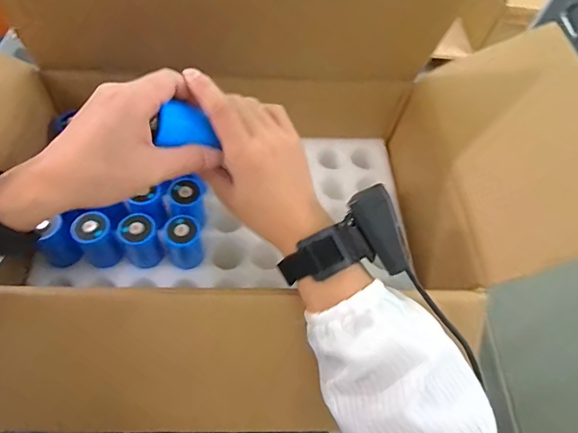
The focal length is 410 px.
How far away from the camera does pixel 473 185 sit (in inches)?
16.79

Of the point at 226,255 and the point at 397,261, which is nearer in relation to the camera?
the point at 397,261

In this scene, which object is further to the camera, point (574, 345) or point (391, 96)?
point (574, 345)

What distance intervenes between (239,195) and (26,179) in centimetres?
15.1

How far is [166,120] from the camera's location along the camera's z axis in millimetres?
299

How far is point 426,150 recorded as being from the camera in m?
0.491

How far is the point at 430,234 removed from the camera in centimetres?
48.5

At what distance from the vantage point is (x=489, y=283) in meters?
0.389

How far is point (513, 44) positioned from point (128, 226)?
459 millimetres

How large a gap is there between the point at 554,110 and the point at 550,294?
808 mm

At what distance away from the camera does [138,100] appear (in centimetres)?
27.0

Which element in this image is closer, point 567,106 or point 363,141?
point 567,106

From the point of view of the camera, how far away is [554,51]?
43.3cm

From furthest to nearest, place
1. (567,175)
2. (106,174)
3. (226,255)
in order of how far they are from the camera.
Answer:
1. (226,255)
2. (567,175)
3. (106,174)

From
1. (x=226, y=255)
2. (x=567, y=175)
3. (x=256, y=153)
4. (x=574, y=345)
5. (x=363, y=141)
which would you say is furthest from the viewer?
(x=574, y=345)

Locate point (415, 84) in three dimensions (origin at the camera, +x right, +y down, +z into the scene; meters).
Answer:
(0.158, -0.167, 0.532)

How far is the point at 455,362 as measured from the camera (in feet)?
1.011

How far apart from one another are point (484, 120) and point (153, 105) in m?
0.344

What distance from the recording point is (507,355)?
113.7 centimetres

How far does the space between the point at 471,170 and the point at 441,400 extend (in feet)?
0.779

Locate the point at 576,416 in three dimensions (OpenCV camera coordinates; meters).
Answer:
(0.626, 0.440, 0.954)

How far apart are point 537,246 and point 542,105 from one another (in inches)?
5.69

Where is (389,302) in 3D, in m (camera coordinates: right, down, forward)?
(0.077, 0.067, 0.326)
